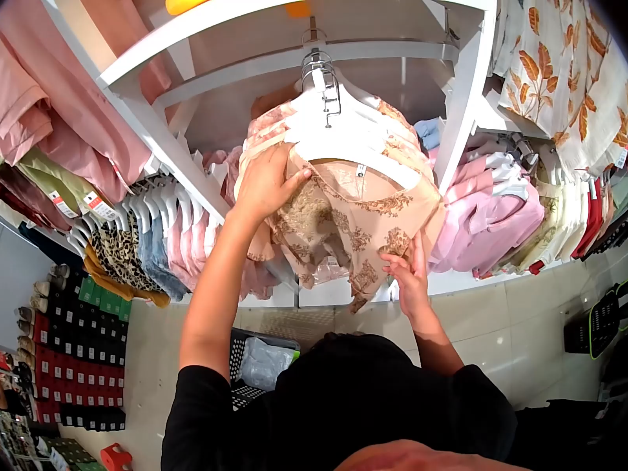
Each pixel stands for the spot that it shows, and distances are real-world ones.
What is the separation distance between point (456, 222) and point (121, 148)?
0.73 metres

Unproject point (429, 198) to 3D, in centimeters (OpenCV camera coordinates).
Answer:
(20.2, -6.4, 38.4)

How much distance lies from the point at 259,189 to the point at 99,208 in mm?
357

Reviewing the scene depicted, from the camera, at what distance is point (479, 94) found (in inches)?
10.12

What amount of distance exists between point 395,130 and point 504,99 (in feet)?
0.75

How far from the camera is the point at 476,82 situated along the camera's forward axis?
9.49 inches

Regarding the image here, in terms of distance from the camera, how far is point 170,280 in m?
0.74

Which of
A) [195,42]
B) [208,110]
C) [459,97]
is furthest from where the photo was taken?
[208,110]

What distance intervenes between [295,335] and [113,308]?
1.55 meters

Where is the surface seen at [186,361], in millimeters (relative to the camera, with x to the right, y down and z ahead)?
(-173, 177, 269)

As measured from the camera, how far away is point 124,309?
1509 mm

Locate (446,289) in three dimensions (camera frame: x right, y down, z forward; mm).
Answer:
(814, 329, 1290)

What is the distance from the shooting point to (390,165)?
37.3cm

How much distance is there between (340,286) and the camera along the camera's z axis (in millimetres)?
1380

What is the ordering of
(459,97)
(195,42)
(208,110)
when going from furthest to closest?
(208,110)
(195,42)
(459,97)

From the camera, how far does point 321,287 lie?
1.38m

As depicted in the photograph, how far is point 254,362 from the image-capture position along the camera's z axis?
1235mm

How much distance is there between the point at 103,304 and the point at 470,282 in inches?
102.48

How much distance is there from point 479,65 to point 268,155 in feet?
1.21

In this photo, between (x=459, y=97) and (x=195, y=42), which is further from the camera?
(x=195, y=42)

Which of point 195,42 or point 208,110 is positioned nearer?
point 195,42

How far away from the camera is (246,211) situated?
1.171 feet
